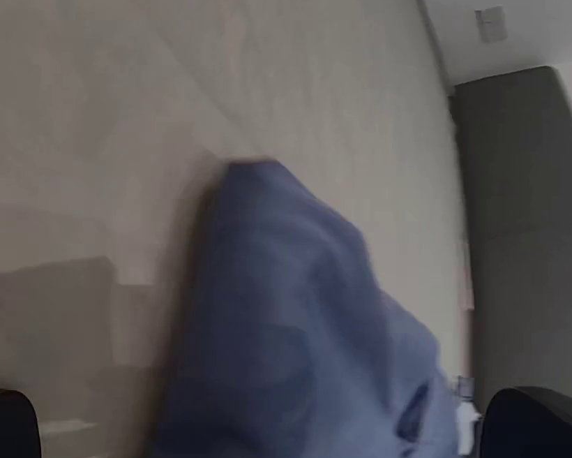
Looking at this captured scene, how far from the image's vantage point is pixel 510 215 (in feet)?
4.01

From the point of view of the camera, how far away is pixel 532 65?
142.4 cm

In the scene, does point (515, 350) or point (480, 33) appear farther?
point (480, 33)

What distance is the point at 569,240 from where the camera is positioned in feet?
3.55

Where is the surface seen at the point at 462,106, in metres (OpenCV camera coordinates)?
(0.738, -0.494, 1.489)

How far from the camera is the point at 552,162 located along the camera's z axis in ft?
3.96

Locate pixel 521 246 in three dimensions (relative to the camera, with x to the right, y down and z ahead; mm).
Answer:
(773, 69, 1163)

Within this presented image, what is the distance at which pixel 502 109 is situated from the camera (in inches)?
54.86

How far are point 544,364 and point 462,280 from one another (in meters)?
0.41

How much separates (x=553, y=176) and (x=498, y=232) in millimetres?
298

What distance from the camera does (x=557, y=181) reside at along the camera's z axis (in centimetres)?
117.7

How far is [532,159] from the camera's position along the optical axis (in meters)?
1.25

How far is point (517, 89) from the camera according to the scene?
1.39m

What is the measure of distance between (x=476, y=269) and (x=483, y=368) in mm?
320

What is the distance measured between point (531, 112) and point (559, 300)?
0.74 metres

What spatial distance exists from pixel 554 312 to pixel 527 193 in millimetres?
421

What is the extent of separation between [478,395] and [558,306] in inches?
14.36

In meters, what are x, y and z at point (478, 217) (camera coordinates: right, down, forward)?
(0.668, -0.032, 1.281)

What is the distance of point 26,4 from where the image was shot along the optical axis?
7.4cm
